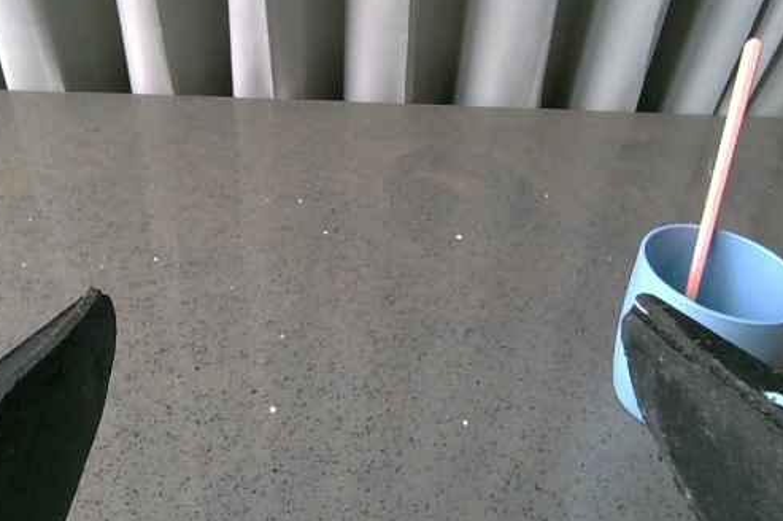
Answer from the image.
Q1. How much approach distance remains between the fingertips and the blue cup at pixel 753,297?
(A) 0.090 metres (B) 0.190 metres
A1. B

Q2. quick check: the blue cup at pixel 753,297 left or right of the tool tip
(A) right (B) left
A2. A

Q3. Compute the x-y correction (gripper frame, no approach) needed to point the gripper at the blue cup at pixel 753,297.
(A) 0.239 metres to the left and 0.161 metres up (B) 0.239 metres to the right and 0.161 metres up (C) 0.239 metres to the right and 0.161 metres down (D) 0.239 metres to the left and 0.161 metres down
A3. C

